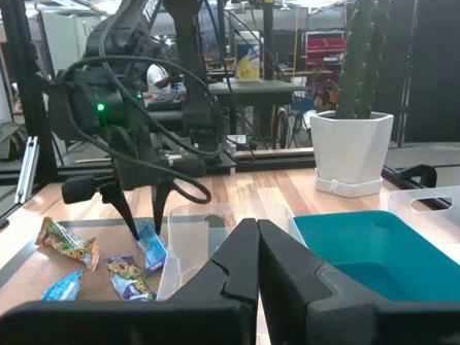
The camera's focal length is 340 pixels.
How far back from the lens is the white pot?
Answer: About 58.8 centimetres from the camera.
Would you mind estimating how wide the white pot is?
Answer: 12.6 centimetres, roughly.
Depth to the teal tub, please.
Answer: Maybe 40.6 centimetres.
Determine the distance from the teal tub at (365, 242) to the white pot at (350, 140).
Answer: About 23.6 centimetres.
